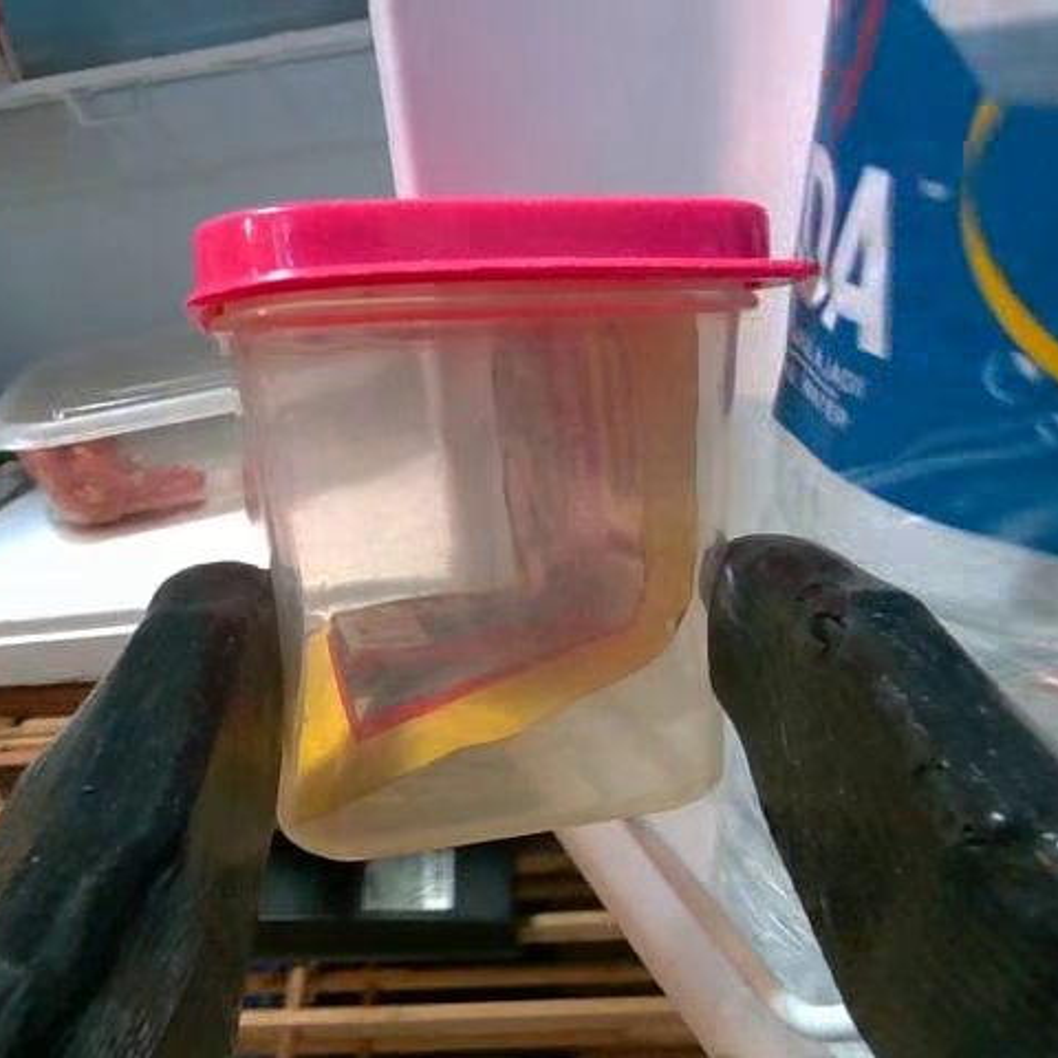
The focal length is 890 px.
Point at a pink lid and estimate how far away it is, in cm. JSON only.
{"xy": [382, 241], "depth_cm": 7.9}
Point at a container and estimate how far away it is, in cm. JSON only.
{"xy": [486, 386], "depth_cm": 9.0}
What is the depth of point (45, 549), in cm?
41.8
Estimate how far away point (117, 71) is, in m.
0.378
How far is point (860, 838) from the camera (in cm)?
6.7
